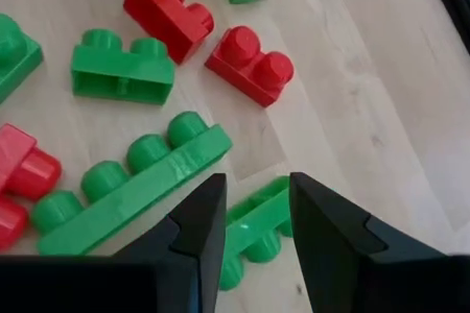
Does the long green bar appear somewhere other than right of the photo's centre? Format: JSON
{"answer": "yes"}
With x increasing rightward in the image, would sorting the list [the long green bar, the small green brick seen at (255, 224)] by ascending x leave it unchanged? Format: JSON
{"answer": "yes"}
